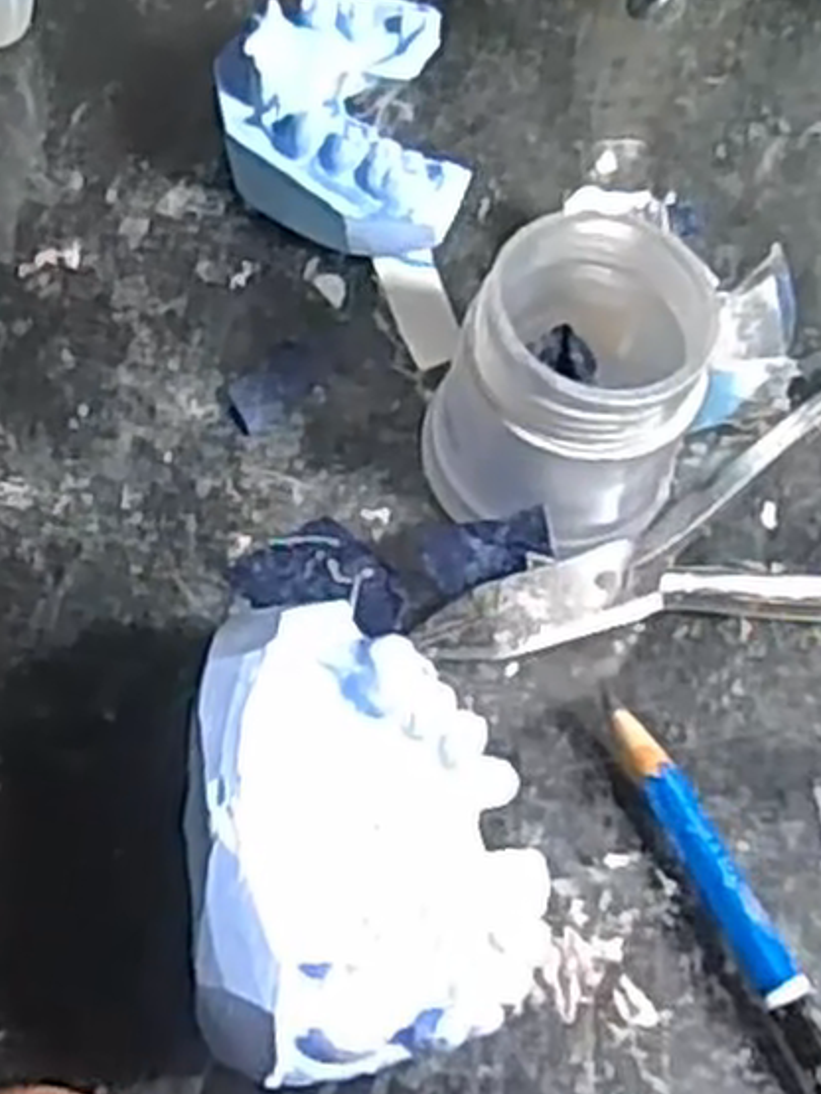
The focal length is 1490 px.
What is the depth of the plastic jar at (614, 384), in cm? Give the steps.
Edge pixels: (670, 231), (555, 556)
Actual span ≈ 5.9 cm
Apparent span = √((670 - 555)² + (556 - 231)²) = 345 px
Distance from the camera = focal length · actual span / apparent span = 1490 · 5.9 / 345 = 25.5 cm
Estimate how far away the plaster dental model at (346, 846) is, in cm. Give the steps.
Edge pixels: (343, 601), (343, 1082)
Actual span ≈ 6.9 cm
Apparent span = 1082 - 601 = 481 px
Distance from the camera = focal length · actual span / apparent span = 1490 · 6.9 / 481 = 21.4 cm
